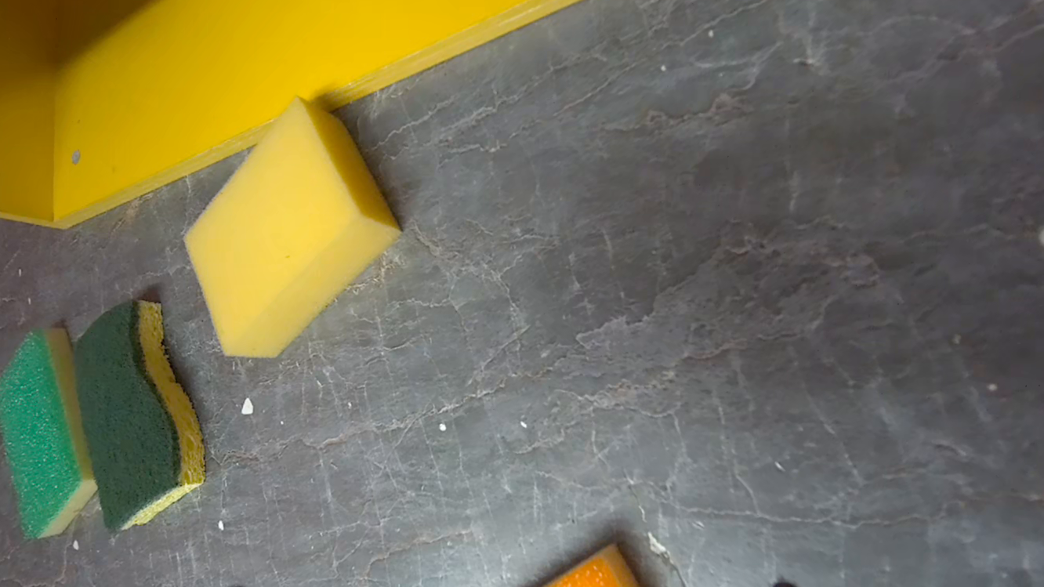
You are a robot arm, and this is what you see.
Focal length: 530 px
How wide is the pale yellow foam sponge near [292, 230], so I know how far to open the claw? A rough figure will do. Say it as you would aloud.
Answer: Ten centimetres
